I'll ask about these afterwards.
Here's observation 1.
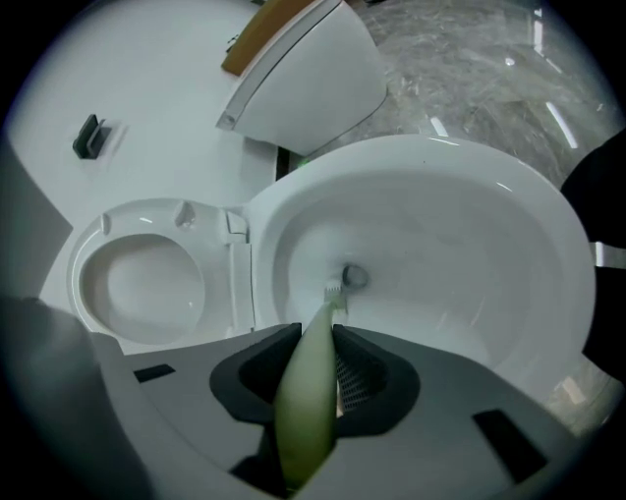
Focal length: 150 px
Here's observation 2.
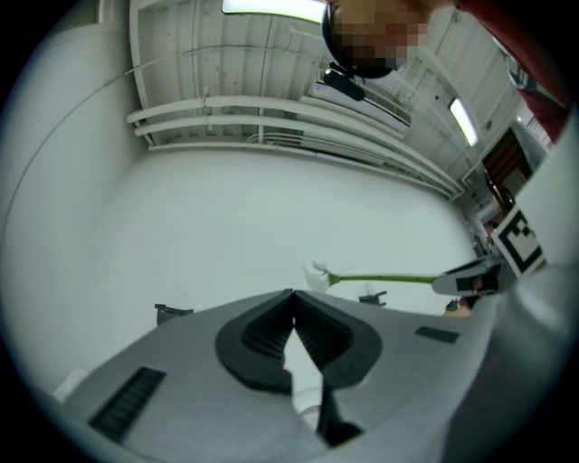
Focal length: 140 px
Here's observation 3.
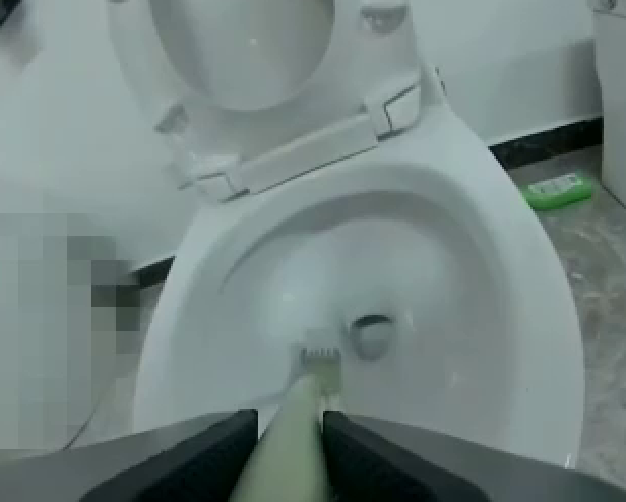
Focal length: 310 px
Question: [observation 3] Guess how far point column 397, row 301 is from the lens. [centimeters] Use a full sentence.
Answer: Point column 397, row 301 sits 43.3 cm from the camera.

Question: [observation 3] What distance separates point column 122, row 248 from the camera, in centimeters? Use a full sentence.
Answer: As far as I can tell, point column 122, row 248 is 104.4 cm from the camera.

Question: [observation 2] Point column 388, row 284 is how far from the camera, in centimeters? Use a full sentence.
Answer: Point column 388, row 284 is at a depth of 83.0 cm.

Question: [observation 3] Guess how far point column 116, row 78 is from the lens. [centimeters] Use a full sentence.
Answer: Looking through the camera, point column 116, row 78 is about 63.2 cm away.

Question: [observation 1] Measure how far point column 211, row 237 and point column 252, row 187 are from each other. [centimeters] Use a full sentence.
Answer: The estimated distance from point column 252, row 187 to point column 211, row 237 is 57.6 cm.

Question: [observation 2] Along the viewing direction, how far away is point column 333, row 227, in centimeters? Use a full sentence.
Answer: From where the picture was taken, point column 333, row 227 is about 97.2 cm away.

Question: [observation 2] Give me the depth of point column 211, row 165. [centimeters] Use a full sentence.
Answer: The range from the camera to point column 211, row 165 is 104.1 cm.

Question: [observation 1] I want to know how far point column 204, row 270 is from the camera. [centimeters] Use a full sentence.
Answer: Point column 204, row 270 has a depth from the camera of 23.6 cm.

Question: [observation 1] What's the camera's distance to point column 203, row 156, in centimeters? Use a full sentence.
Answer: Point column 203, row 156 is at a depth of 55.2 cm.

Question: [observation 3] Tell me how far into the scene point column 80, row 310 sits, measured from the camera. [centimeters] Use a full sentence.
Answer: Point column 80, row 310 lies at roughly 78.4 cm from the camera.

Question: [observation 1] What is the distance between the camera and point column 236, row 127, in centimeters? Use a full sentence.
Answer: Measured from the camera, point column 236, row 127 is 49.6 cm away.

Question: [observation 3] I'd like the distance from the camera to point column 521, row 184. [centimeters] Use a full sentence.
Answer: As far as I can tell, point column 521, row 184 is 74.1 cm from the camera.

